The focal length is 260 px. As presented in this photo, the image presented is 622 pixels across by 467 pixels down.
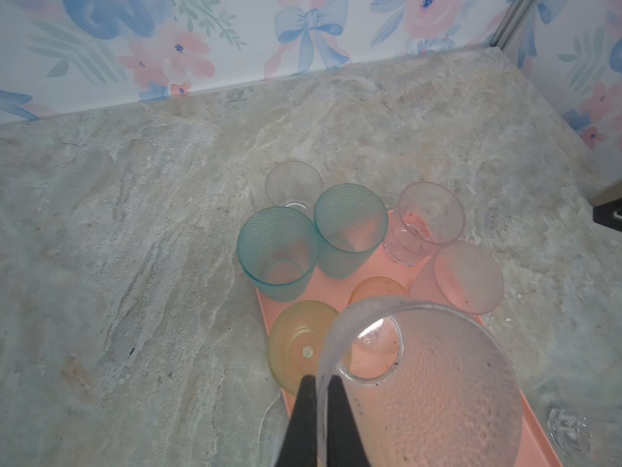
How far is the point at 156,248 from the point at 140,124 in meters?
0.23

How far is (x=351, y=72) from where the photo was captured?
0.56 m

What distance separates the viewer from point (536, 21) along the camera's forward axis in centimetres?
58.3

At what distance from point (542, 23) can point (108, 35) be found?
2.828 ft

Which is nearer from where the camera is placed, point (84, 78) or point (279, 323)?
point (279, 323)

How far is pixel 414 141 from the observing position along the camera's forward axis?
484 mm

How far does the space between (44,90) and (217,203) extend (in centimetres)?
34.1

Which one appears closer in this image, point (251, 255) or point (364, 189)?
point (251, 255)

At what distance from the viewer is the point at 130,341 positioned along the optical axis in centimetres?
32.6

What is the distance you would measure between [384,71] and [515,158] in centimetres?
31.2

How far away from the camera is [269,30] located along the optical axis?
1.610 ft

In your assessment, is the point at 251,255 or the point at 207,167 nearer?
the point at 251,255

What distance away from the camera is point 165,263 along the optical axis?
1.208 ft

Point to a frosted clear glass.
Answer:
(435, 388)

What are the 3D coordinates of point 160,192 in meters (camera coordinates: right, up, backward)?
(-0.228, 0.059, -0.415)

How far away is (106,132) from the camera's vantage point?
0.46 meters

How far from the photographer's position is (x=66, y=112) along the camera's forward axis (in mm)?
488

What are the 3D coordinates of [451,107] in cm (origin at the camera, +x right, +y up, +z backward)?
(29.0, 24.1, -52.7)
